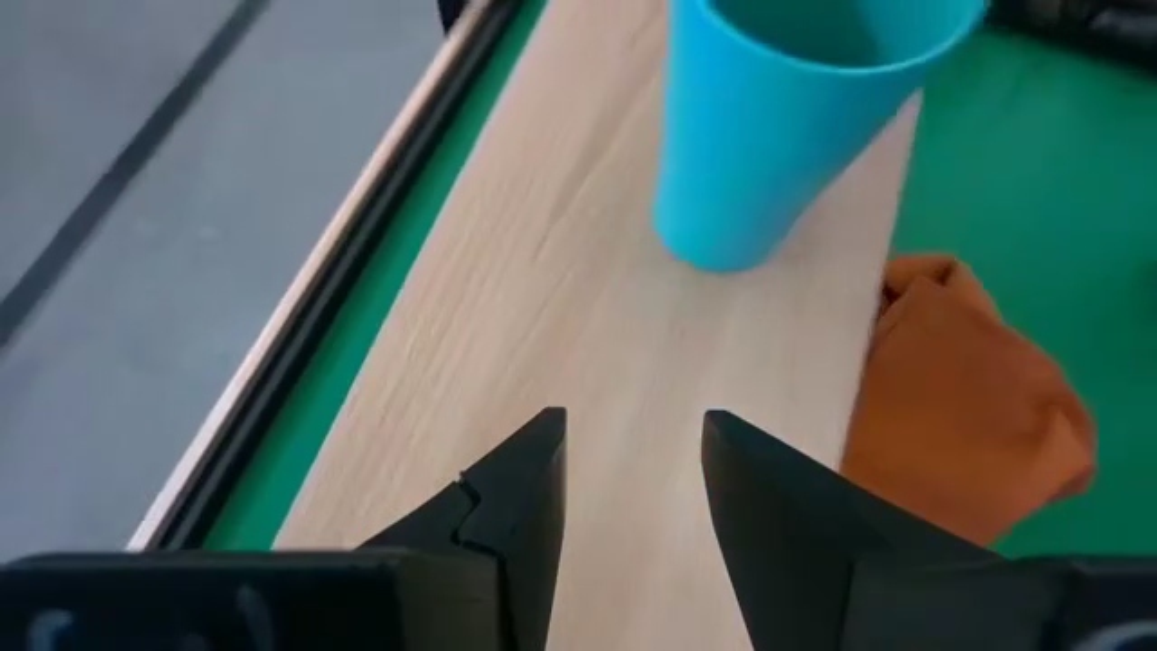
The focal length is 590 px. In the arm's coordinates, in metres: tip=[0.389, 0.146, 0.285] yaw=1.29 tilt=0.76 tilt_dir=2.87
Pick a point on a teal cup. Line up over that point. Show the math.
Teal cup: at (743, 160)
Where the gripper would land: (613, 514)
Error right in the picture ≈ 0.039 m
Error up in the picture ≈ 0.096 m
Picture right, in the arm's axes = (cos(yaw), sin(yaw)) = (cos(1.29), sin(1.29)) = (0.277, 0.961)
Picture up, in the arm's axes = (-sin(yaw), cos(yaw)) = (-0.961, 0.277)
Move = error right × picture right + error up × picture up = 0.039 × (0.277, 0.961) + 0.096 × (-0.961, 0.277) = (-0.081, 0.064) m
Goal = tip + move = (0.389, 0.146) + (-0.081, 0.064) = (0.308, 0.210) m
Distance to move = √((-0.081)² + 0.064²) = 0.103 m
Lined up to begin with (within 0.02 m)? 0.103 ≥ 0.02, so no
